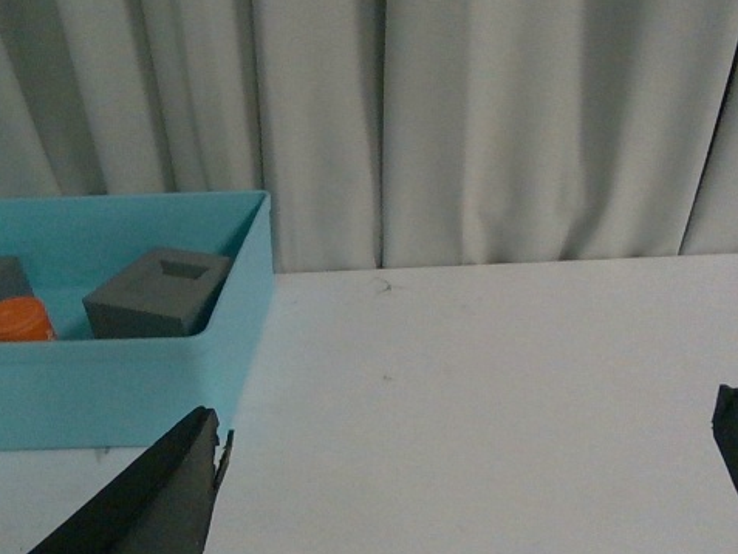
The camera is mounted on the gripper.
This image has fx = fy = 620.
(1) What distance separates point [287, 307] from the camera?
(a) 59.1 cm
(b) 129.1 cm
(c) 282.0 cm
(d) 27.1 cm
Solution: (a)
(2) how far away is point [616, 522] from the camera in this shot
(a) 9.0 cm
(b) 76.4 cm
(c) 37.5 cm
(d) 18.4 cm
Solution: (c)
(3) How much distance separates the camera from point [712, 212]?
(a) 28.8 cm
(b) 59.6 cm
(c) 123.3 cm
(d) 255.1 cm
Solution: (b)
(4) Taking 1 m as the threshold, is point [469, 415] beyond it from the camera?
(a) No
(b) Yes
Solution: (a)
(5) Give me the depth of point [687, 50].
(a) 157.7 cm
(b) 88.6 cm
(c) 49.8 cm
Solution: (c)
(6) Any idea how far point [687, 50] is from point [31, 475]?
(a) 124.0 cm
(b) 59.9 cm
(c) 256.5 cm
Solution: (b)
